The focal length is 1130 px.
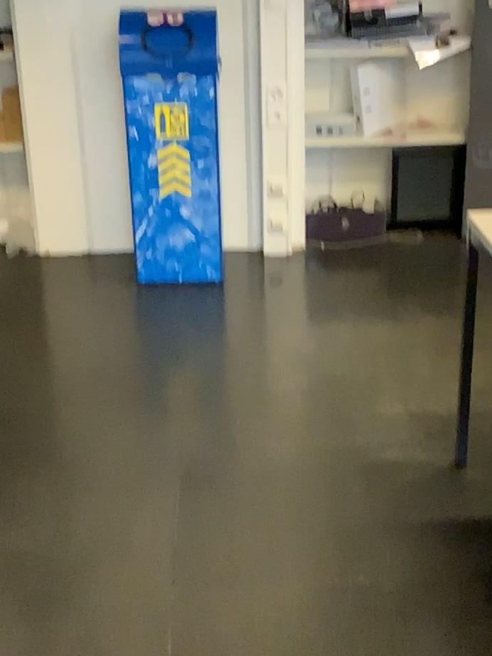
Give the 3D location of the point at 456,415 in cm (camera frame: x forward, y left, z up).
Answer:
(313, -59, -24)

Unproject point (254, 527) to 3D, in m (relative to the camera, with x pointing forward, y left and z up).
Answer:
(2.92, -0.02, -0.52)

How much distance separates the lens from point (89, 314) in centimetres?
449

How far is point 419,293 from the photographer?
15.2 ft

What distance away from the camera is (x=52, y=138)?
5.06m

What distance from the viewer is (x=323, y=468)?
3.22 metres

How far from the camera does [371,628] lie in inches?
97.6

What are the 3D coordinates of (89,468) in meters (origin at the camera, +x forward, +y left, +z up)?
(3.25, 0.45, -0.40)

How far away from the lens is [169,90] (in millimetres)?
4489

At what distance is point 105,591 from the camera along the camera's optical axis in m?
2.67

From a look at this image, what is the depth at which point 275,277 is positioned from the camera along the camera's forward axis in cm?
486

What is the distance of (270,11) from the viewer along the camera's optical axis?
16.0ft
